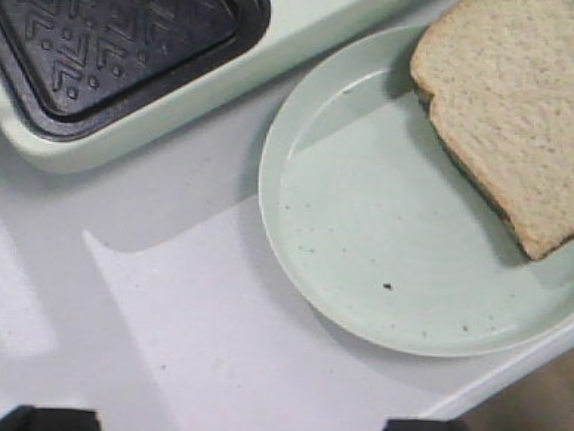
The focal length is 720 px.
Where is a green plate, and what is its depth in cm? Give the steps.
Location: (385, 237)
Endpoints: (290, 97), (549, 328)
Size in the image = √((549 − 290)² + (328 − 97)²) = 347 px
Actual size ≈ 17.7 cm
Depth = focal length × actual size / size in the image = 720 × 17.7 / 347 = 36.7 cm
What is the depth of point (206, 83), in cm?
35.5
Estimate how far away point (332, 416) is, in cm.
36.1
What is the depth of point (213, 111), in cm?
41.5
